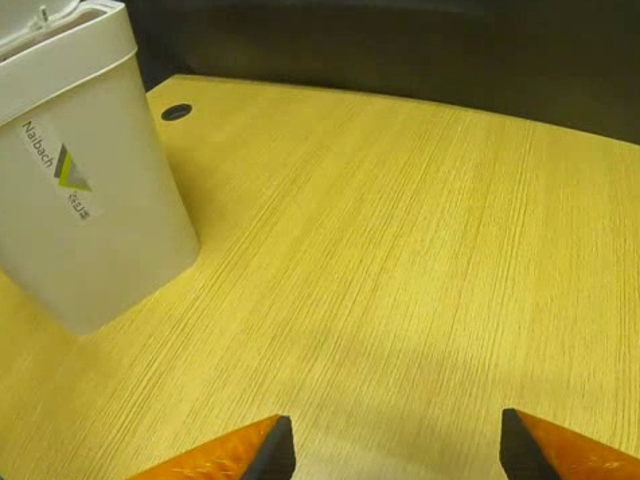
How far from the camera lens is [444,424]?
28.4 centimetres

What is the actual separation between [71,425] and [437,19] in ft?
2.15

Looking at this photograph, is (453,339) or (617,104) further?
(617,104)

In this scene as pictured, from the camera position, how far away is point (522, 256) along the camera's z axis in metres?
0.38

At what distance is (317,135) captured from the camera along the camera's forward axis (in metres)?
0.57

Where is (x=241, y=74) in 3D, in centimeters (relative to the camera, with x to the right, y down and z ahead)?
(-14.7, -32.1, 69.4)

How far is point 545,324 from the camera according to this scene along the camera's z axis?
1.076 feet

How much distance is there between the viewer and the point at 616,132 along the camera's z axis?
1.614 ft

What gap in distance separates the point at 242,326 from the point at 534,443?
0.956 ft

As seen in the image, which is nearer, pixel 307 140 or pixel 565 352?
pixel 565 352

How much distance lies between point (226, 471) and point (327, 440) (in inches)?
7.93

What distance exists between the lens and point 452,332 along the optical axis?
338 millimetres

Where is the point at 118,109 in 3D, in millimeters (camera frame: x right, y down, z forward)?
(-151, -104, 277)

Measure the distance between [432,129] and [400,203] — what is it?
17.0cm

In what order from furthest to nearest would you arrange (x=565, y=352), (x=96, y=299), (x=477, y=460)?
(x=96, y=299)
(x=565, y=352)
(x=477, y=460)

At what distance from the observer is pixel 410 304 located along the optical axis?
36.5cm

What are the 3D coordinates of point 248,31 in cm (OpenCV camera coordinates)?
(-12.8, -36.7, 60.3)

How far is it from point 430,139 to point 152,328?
0.42 metres

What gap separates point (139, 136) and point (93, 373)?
0.794 ft

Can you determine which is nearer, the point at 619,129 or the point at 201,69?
the point at 619,129

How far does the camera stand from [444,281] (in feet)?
1.23

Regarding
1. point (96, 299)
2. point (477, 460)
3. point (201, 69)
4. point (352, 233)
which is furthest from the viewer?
point (201, 69)

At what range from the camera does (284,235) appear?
0.44 m
